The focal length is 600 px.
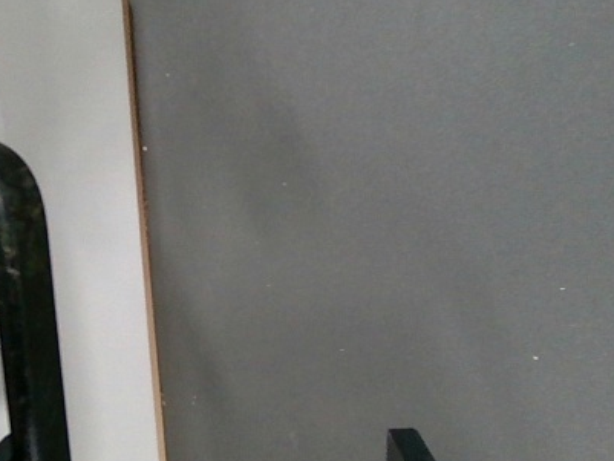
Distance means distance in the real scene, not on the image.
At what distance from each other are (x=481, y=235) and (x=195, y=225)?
130mm

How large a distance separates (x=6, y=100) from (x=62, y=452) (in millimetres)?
117

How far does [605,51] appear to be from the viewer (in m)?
0.243

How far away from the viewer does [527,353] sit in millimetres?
264

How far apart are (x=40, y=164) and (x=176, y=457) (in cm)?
17.6

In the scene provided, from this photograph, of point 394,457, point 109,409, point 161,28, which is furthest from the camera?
point 161,28

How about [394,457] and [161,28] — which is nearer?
[394,457]

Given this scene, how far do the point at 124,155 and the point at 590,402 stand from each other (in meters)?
0.229

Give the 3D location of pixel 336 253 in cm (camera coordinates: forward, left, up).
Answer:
(27.2, -1.3, -1.1)

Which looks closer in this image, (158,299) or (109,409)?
(109,409)

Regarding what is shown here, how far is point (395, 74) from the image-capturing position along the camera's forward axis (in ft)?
0.844

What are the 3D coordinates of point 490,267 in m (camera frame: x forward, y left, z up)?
(0.261, -0.078, -0.016)

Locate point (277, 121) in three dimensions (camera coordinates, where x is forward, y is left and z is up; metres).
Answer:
(0.268, 0.014, 0.049)

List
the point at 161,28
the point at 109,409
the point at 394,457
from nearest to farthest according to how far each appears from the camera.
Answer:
the point at 394,457 → the point at 109,409 → the point at 161,28

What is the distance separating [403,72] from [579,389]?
6.09 inches

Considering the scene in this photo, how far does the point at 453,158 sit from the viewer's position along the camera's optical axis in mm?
258

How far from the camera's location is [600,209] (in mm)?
251

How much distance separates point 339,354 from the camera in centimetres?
27.8

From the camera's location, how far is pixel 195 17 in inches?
10.55

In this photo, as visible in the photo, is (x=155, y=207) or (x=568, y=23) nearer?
(x=568, y=23)

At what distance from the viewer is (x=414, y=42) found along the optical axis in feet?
0.833

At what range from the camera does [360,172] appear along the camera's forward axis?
26.5 cm
